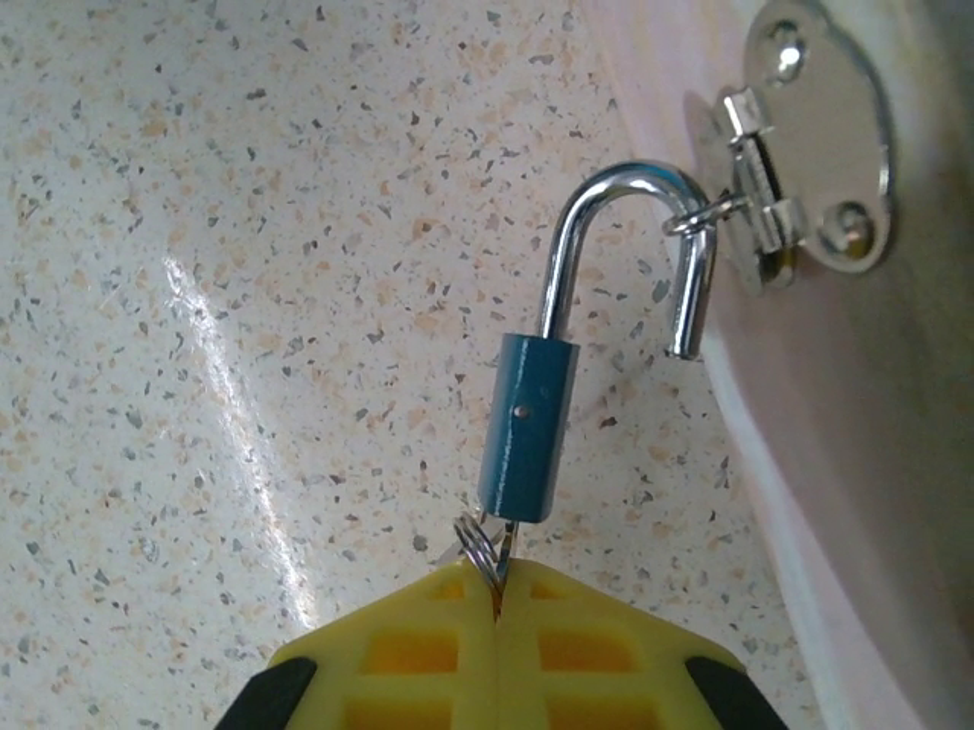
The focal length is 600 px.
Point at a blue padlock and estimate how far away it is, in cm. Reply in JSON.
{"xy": [524, 432], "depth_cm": 7.6}
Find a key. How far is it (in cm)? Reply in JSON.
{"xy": [501, 546], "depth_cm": 8.9}
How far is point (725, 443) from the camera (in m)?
0.124
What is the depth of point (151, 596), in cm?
13.5
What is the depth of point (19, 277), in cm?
13.5
